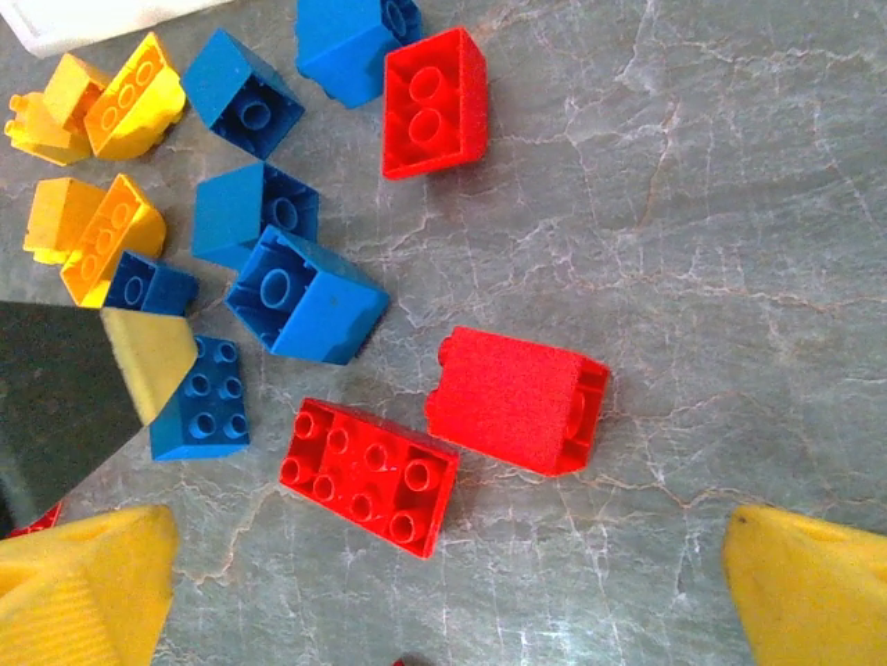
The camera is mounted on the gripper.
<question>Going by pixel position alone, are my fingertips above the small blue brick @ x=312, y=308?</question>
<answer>No.</answer>
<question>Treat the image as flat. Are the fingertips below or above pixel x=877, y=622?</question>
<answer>The fingertips appear above pixel x=877, y=622 in the image.</answer>
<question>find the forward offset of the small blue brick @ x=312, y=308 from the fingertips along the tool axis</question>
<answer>3.5in from the fingertips.</answer>
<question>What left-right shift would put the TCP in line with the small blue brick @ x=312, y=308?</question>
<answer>It comes to 1.7in to the left.</answer>
